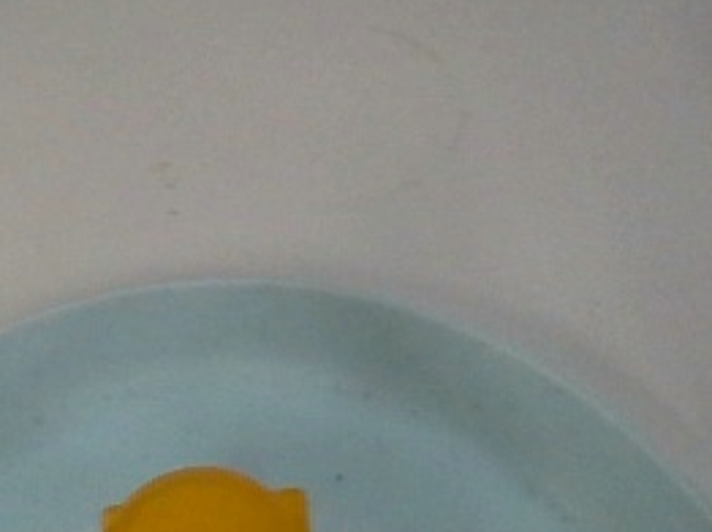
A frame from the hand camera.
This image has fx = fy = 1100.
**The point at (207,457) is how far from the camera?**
Approximately 20.7 cm.

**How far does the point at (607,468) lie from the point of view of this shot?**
It's roughly 19.9 cm from the lens.

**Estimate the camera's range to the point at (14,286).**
The point at (14,286) sits about 23.4 cm away.

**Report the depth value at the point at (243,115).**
Approximately 26.7 cm.

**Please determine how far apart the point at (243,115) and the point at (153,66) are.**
That's roughly 3.0 cm.

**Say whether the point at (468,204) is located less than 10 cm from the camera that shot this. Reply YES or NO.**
NO.

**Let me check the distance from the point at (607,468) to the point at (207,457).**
Approximately 7.3 cm.

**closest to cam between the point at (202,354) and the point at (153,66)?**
The point at (202,354), by the look of it.

